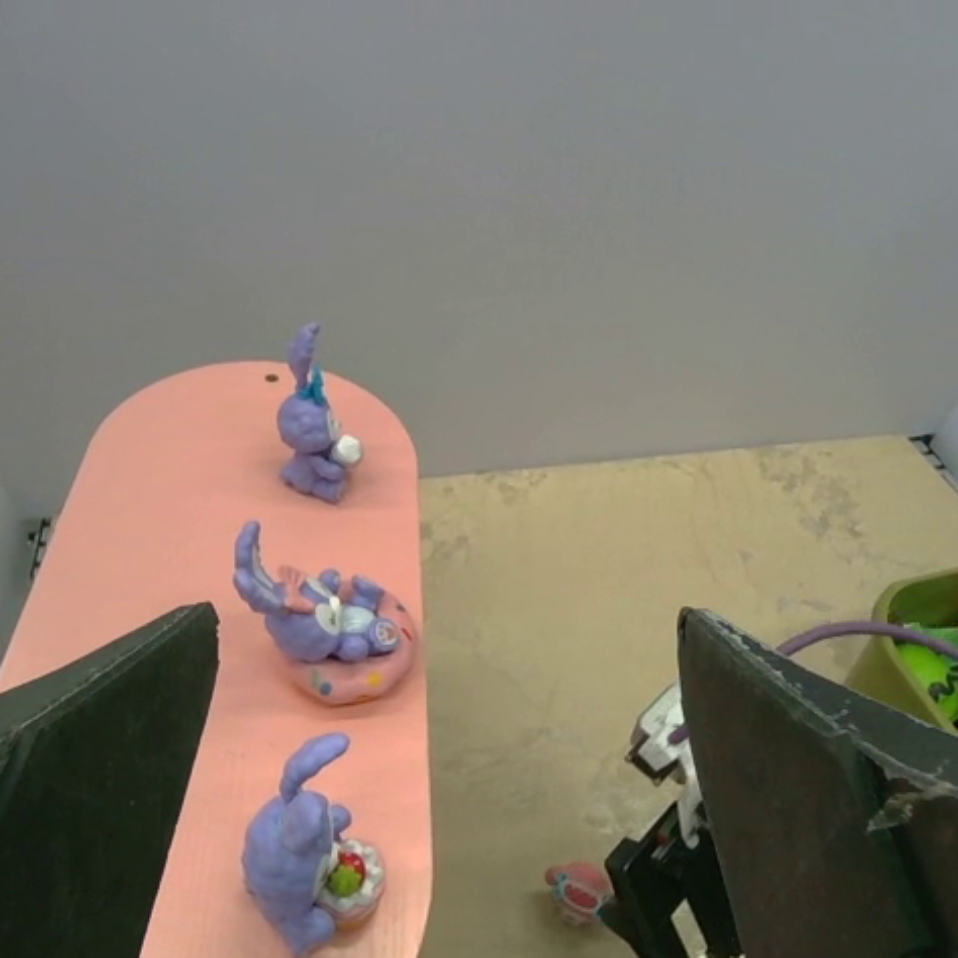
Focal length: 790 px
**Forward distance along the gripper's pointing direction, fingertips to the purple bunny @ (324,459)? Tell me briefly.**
Roughly 205 millimeters.

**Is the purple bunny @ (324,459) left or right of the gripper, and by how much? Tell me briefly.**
Around 75 millimeters to the left.

